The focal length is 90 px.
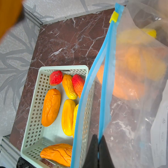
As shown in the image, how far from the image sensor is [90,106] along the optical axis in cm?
35.6

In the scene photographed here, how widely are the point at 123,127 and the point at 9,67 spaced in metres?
0.70

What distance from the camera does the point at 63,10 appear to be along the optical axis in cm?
55.8

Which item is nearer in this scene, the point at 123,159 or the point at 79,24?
the point at 123,159

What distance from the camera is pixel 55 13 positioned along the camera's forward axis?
1.956 feet

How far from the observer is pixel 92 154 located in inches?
2.69

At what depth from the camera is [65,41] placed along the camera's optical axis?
1.717 feet

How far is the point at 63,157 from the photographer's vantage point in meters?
0.33

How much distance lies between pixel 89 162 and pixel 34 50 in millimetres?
728

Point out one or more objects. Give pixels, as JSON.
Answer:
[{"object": "yellow slider", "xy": [114, 17]}, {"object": "light-blue zipper", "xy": [105, 75]}]

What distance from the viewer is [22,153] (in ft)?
1.31

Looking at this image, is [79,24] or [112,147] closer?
[112,147]

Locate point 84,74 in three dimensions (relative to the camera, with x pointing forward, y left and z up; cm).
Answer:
(38.4, -0.3, 3.7)

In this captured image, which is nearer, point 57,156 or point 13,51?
point 57,156

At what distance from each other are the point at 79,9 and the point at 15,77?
55.1 centimetres

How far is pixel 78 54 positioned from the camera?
1.505 ft

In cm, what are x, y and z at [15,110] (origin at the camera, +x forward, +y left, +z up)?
(69.3, 44.5, -16.5)

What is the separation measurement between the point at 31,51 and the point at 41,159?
62.0cm
